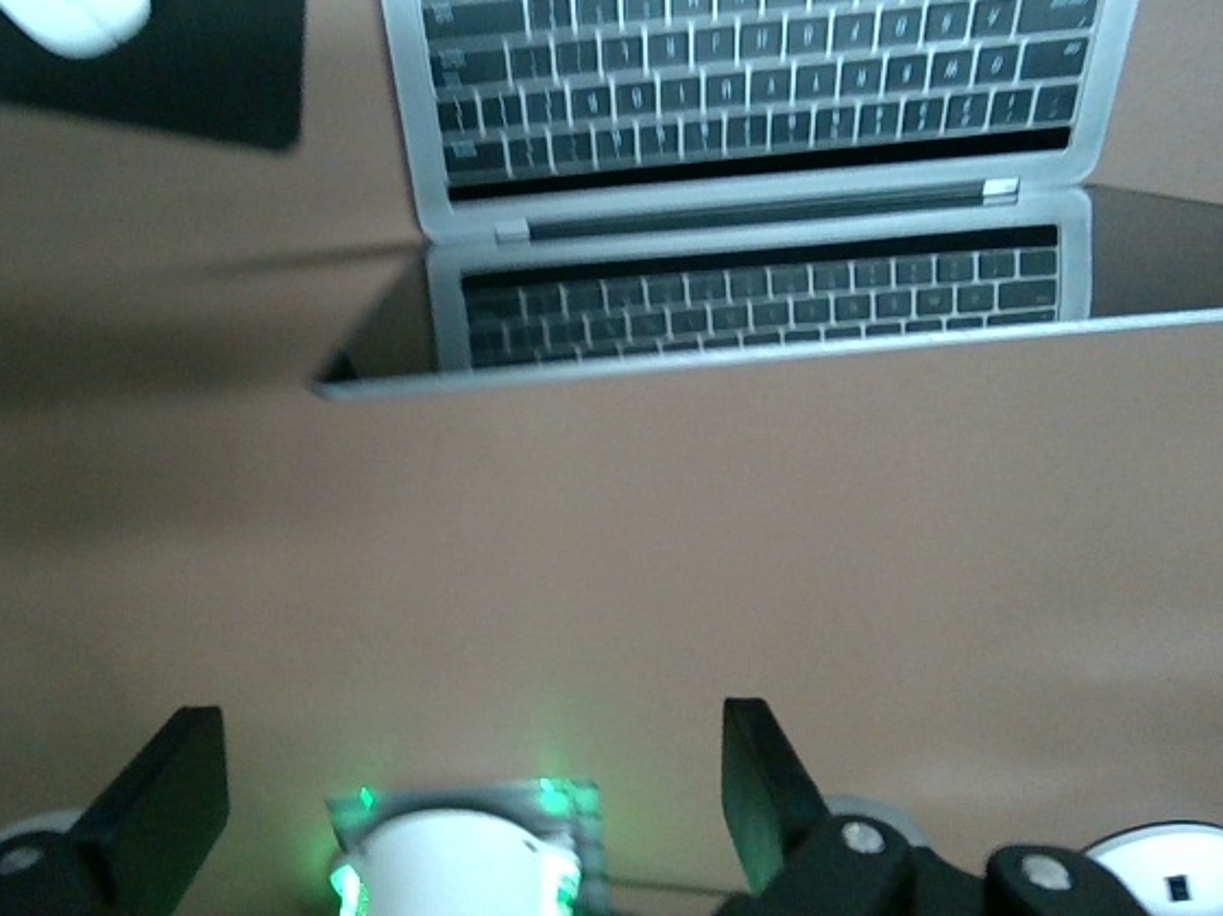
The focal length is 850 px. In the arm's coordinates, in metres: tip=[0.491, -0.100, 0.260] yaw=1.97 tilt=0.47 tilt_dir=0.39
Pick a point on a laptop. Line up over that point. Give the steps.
Laptop: pixel (731, 114)
Spot straight below the gripper: (508, 234)
Offset right in the image ~ 0.096 m
Offset up in the image ~ 0.053 m
Image right, in the arm's axes = (cos(yaw), sin(yaw)) = (cos(1.97), sin(1.97)) = (-0.389, 0.921)
Image up, in the arm's axes = (-sin(yaw), cos(yaw)) = (-0.921, -0.389)
Move = offset right * image right + offset up * image up = 0.096 * (-0.389, 0.921) + 0.053 * (-0.921, -0.389) = (-0.086, 0.068) m
New position = tip + move = (0.491, -0.100) + (-0.086, 0.068) = (0.405, -0.032) m
Length of the move = sqrt((-0.086)**2 + 0.068**2) = 0.110 m
Lined up before moving (within 0.02 m)? 0.110 >= 0.02, so no
